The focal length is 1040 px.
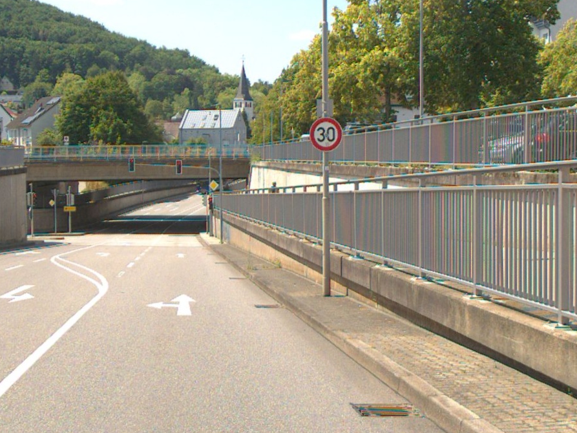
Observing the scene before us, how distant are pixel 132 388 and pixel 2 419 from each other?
1.71 meters

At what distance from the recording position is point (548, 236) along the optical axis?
9.00m

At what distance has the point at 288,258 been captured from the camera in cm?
2890

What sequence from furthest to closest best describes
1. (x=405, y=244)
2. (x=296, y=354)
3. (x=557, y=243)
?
(x=405, y=244)
(x=296, y=354)
(x=557, y=243)

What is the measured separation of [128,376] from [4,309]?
25.7 ft

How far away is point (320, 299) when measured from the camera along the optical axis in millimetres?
18351

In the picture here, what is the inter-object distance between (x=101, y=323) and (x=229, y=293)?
6690mm

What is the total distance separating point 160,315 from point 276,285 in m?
5.52

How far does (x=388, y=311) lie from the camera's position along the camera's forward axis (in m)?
15.5

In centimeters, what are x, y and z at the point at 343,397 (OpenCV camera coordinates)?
(47, 149, 902)

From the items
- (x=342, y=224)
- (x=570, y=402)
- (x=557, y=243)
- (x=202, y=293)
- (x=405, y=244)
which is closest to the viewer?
(x=570, y=402)

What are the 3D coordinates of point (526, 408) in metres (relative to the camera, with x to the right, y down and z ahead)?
(1.73, 1.33, 7.66)

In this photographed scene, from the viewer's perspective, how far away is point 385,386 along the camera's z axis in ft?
31.8

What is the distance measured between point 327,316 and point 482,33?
19979 mm

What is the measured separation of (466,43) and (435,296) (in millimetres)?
20561

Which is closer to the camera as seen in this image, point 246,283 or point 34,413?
point 34,413

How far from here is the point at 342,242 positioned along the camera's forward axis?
1995 centimetres

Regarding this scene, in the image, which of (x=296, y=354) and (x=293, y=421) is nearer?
(x=293, y=421)

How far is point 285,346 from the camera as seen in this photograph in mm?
12632

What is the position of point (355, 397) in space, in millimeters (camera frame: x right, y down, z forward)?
(568, 1490, 9035)

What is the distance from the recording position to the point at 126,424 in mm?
7835

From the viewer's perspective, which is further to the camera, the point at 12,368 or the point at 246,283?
the point at 246,283

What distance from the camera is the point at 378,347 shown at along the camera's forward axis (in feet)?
37.2
